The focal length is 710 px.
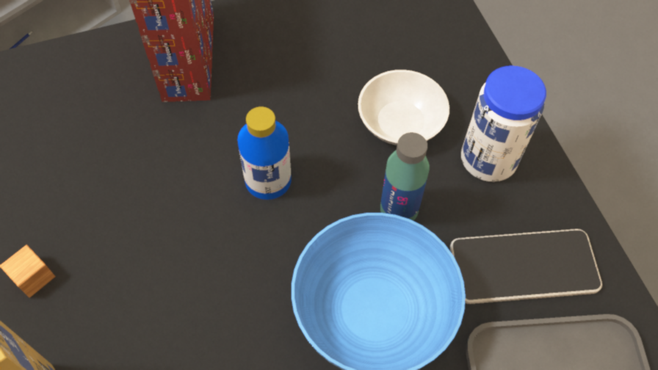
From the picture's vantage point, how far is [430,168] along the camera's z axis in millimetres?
853

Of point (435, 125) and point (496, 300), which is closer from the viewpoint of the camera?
point (496, 300)

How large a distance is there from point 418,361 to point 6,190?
51.4 cm

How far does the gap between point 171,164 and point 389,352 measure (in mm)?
342

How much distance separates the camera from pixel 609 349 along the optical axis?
74.1 centimetres

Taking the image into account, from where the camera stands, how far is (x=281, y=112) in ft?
2.925

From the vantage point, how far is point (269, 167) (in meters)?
0.769

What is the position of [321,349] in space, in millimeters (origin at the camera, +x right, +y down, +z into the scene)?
(-8, 163, 699)

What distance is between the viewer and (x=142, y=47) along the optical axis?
3.091 feet

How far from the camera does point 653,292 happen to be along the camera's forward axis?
1.534 m

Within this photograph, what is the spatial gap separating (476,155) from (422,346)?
9.00 inches

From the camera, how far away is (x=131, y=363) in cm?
73.2

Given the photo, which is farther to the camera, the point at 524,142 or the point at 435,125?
the point at 435,125

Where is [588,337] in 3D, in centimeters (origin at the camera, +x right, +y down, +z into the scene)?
(27.4, 16.1, 74.8)

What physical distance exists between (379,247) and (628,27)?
1.449m

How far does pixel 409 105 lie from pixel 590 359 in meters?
0.365

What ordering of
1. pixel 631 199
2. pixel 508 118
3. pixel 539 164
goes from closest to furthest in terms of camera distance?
pixel 508 118, pixel 539 164, pixel 631 199

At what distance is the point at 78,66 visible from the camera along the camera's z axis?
36.42 inches

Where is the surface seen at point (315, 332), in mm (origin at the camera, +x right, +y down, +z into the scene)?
(-14, 151, 723)

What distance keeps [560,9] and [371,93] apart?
1263 mm

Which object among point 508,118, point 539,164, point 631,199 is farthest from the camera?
point 631,199

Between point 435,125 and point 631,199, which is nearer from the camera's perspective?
point 435,125

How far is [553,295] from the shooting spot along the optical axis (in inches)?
30.21
